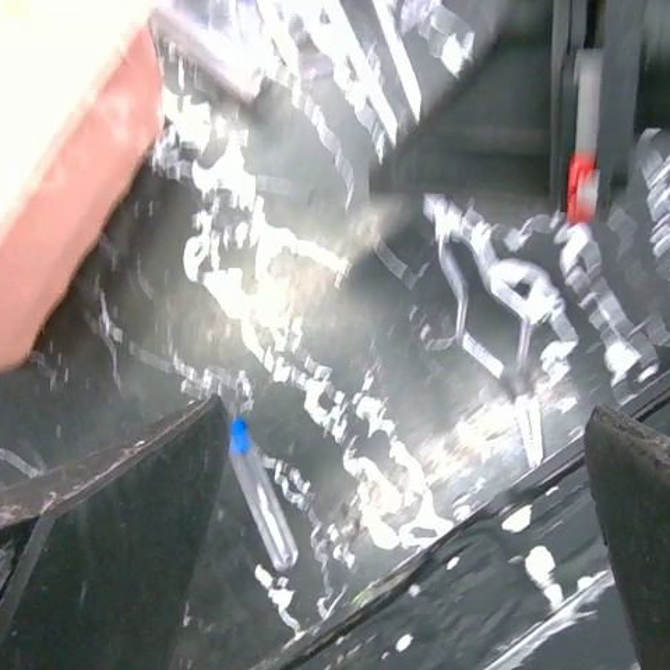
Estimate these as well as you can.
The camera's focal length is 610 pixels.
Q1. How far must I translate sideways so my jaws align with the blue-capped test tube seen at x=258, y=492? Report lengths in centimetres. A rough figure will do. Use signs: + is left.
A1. 8

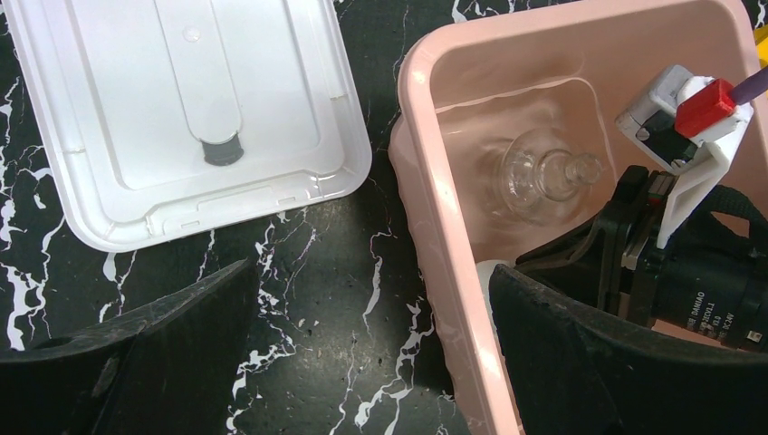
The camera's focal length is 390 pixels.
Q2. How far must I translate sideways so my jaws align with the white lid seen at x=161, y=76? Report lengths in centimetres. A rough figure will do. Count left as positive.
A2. 16

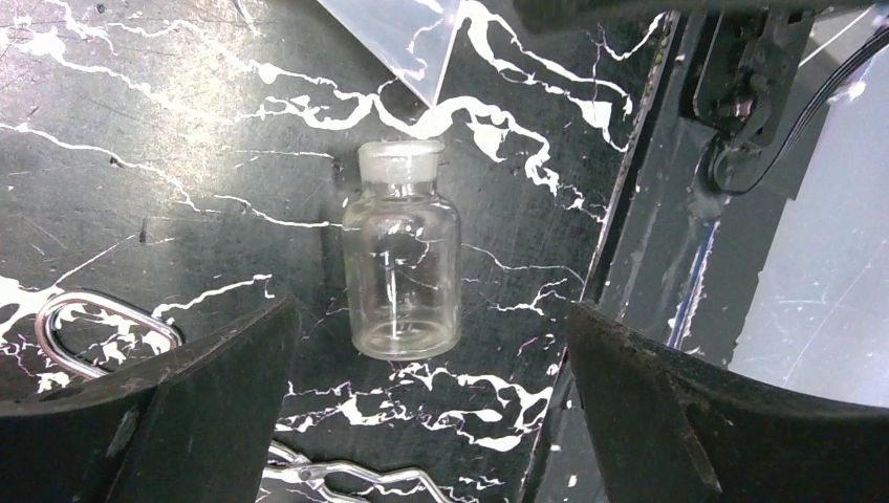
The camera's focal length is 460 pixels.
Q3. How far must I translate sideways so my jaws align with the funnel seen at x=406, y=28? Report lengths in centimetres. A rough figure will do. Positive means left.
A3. 1

